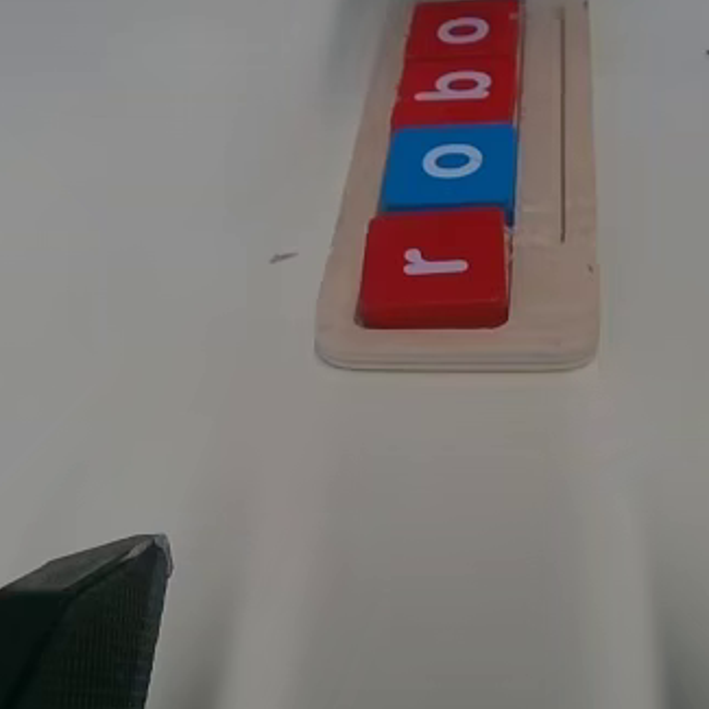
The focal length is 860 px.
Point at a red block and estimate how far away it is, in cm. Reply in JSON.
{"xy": [430, 265], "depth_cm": 20.4}
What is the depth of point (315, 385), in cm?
20.0
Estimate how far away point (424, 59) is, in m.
0.256
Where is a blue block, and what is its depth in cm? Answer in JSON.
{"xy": [441, 166], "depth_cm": 22.4}
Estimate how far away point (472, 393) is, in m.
0.193
